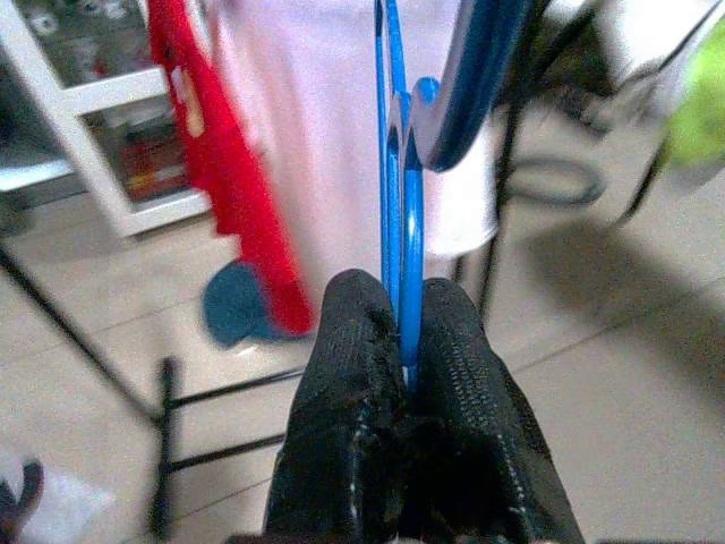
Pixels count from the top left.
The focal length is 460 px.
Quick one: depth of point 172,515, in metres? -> 0.86 m.
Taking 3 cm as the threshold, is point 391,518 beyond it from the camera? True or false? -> True.
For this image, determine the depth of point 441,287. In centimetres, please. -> 9 cm.
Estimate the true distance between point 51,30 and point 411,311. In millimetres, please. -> 1254 mm.
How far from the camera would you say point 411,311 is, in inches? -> 3 in.
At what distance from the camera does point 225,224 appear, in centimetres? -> 61 cm.
